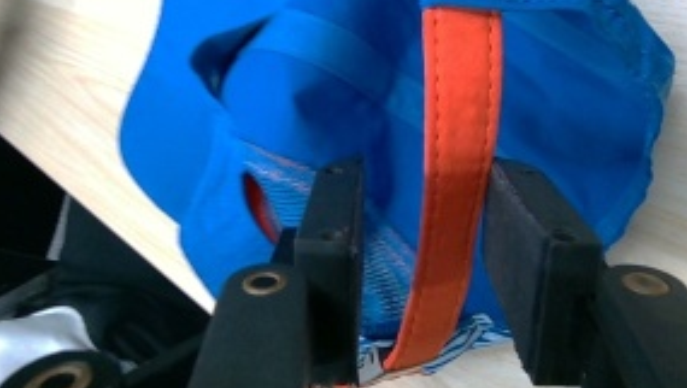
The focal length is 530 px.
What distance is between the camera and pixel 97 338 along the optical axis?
35.0 cm

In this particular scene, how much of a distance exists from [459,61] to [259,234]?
11.0 cm

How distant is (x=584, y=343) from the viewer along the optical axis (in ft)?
0.239

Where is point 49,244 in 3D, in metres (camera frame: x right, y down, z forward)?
(-0.755, 0.128, 1.409)

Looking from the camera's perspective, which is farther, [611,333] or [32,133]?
[32,133]

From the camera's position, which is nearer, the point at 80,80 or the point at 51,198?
the point at 80,80

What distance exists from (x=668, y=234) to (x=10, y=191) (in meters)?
1.420

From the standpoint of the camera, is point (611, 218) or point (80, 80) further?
point (80, 80)

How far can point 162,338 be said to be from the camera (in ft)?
1.126

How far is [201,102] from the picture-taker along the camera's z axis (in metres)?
0.242

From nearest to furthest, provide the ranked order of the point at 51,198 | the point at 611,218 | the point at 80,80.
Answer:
the point at 611,218
the point at 80,80
the point at 51,198

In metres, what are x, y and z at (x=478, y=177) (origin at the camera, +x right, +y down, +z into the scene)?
(0.024, -0.003, 0.092)

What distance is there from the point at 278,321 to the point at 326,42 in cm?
11.0

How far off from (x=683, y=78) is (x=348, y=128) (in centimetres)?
9.4

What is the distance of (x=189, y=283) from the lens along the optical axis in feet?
0.829

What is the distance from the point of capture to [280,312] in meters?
0.066

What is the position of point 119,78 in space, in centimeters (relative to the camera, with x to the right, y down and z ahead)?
(-12.9, -6.7, 30.9)

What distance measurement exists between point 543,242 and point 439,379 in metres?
0.109

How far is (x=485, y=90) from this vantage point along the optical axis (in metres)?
0.086

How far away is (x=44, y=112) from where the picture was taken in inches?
14.62

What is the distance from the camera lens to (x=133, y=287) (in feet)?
1.239

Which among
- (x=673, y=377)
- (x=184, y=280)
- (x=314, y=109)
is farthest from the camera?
(x=184, y=280)

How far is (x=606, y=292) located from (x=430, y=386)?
113 millimetres
